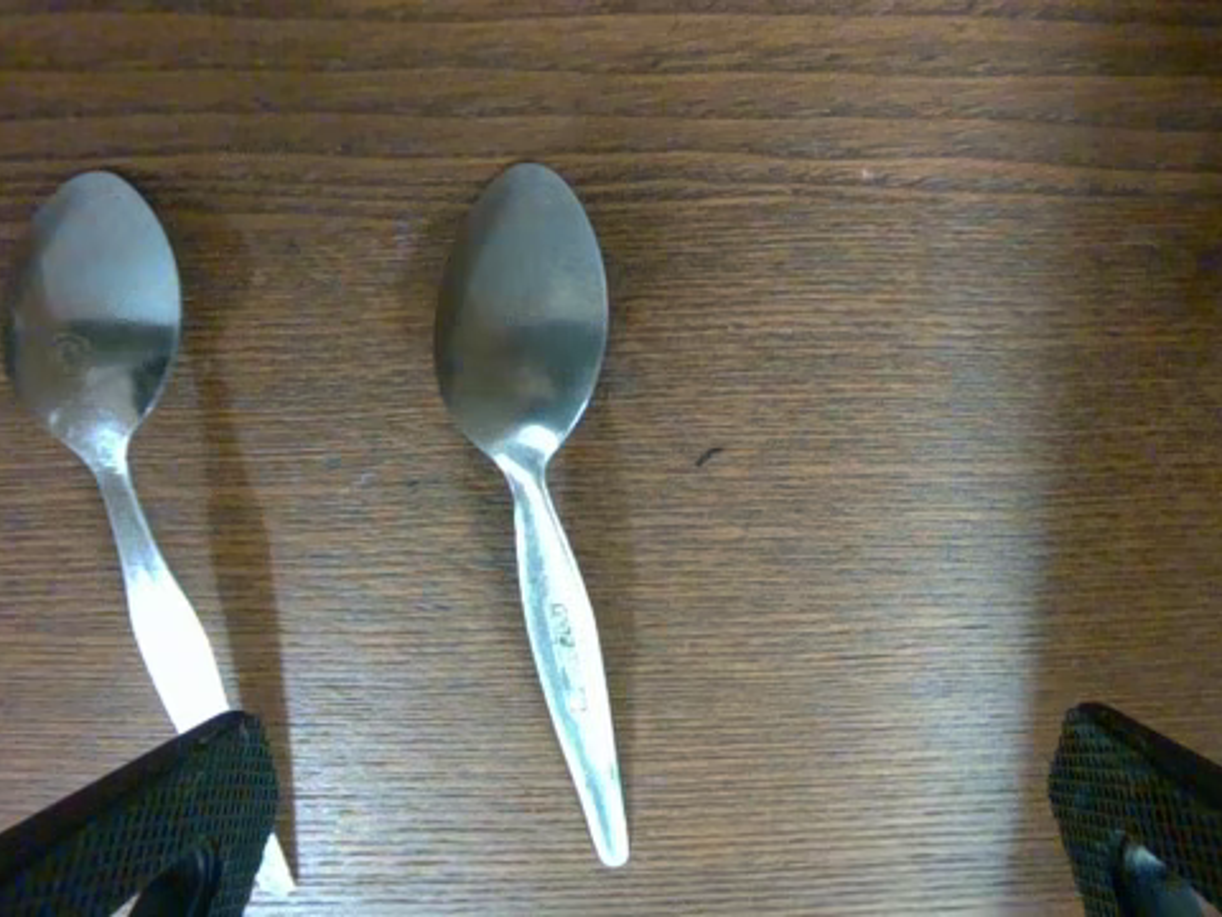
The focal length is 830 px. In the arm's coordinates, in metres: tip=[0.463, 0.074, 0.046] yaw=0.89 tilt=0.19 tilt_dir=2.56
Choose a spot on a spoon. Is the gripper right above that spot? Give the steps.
Spoon: at (523, 317)
Spot straight below the gripper: (670, 568)
Error right in the image ≈ -0.022 m
Error up in the image ≈ 0.045 m
Image right, in the arm's axes = (cos(yaw), sin(yaw)) = (cos(0.89), sin(0.89)) = (0.629, 0.777)
Image up, in the arm's axes = (-sin(yaw), cos(yaw)) = (-0.777, 0.629)
Move = error right · image right + error up · image up = -0.022 · (0.629, 0.777) + 0.045 · (-0.777, 0.629) = (-0.049, 0.011) m
New position = tip + move = (0.463, 0.074) + (-0.049, 0.011) = (0.414, 0.085) m
Distance to move = √((-0.049)² + 0.011²) = 0.050 m
Lined up (within 0.02 m)? 0.050 ≥ 0.02, so no
